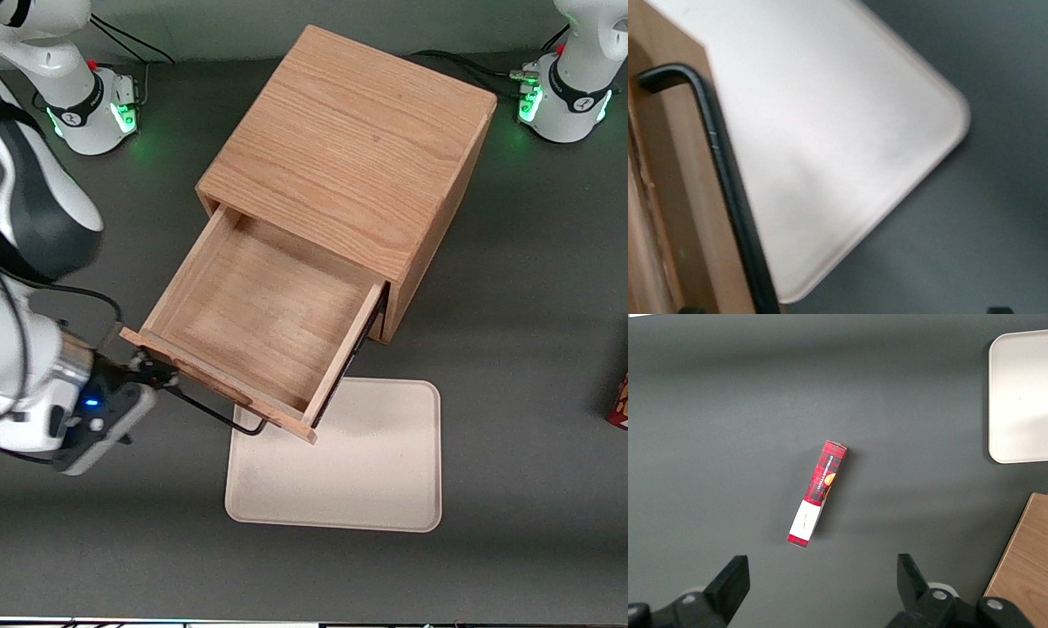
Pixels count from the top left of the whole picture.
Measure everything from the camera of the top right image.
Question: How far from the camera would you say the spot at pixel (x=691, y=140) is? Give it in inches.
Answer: Close to 8.9 in.

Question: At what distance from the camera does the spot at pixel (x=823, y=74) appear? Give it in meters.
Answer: Maybe 0.493 m.

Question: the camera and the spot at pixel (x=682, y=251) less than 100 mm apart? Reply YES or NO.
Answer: NO

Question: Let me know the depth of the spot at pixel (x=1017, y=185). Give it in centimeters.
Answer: Estimated at 44.1 cm.

